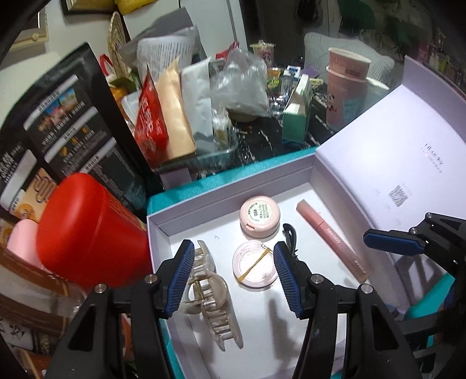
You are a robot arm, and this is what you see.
Operator: What would you say the width of the smaller pink round compact at column 259, row 213 is?
Robot: 0.047 m
Operator: Work out how far the smaller pink round compact at column 259, row 213 is from the long pink lip-gloss tube at column 350, row 259.
Robot: 0.126 m
